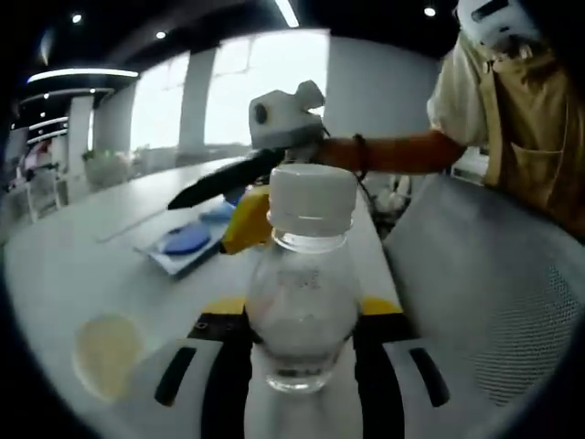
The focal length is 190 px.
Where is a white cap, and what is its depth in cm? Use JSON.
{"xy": [312, 196], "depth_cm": 6.7}
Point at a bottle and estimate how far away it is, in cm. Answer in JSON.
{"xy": [303, 296], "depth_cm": 7.1}
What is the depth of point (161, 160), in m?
2.06
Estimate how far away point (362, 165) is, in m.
0.26
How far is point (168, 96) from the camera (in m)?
2.39
